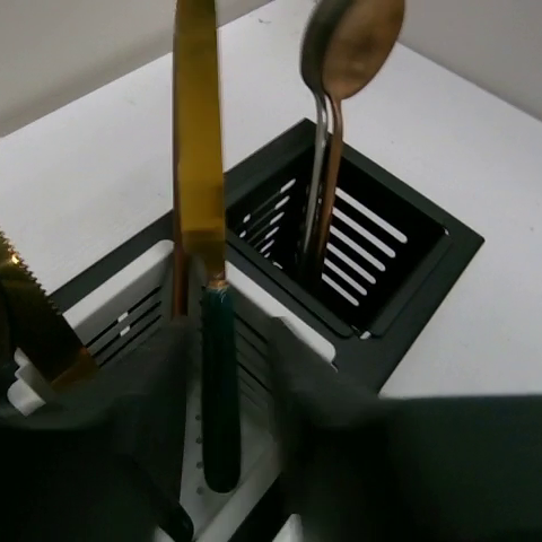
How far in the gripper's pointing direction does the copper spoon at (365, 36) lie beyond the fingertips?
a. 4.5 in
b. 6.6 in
a
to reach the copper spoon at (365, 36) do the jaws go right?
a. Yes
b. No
a
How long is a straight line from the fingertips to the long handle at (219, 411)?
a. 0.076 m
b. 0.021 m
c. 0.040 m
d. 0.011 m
c
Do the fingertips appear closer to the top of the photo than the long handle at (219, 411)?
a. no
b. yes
b
